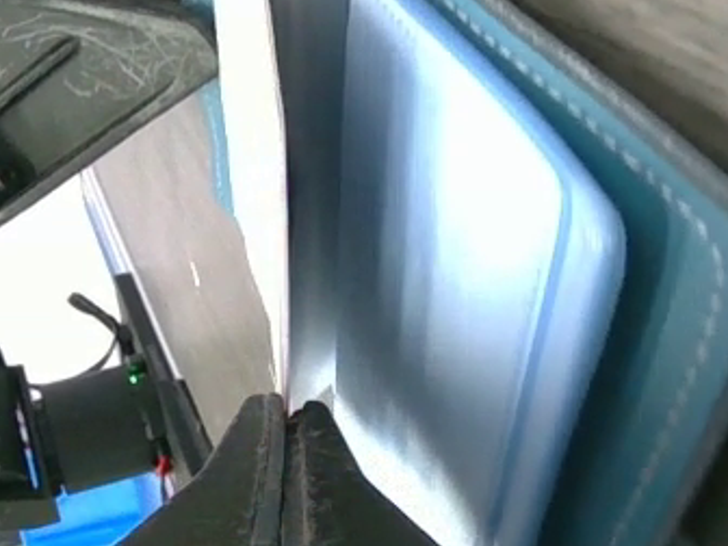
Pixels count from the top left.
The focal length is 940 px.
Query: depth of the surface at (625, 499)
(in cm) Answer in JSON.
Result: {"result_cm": 9.4}
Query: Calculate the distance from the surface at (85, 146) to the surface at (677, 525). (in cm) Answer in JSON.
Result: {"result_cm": 16.8}
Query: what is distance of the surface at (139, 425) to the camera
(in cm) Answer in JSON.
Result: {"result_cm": 48.8}
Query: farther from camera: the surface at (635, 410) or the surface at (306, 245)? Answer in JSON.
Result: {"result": "surface at (306, 245)"}
